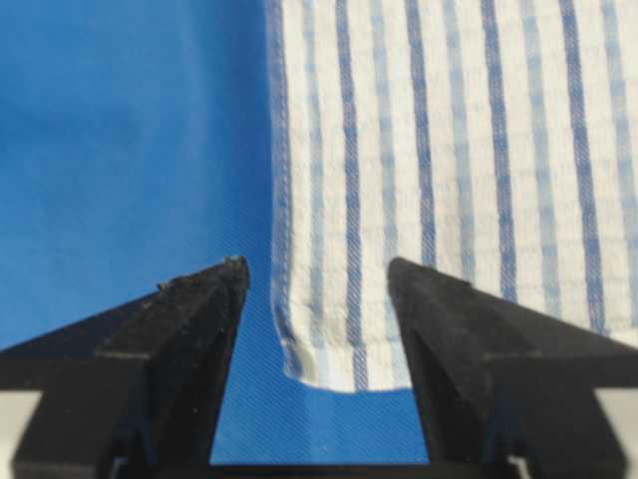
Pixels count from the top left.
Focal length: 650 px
> In the actual world, the surface at (195, 215) is how far from the surface at (51, 253)?
58 mm
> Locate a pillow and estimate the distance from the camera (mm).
I can't see the pillow here.
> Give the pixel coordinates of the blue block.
This image doesn't seem to have a blue block in it.
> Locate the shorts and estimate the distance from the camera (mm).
I can't tell, because I don't see any shorts.
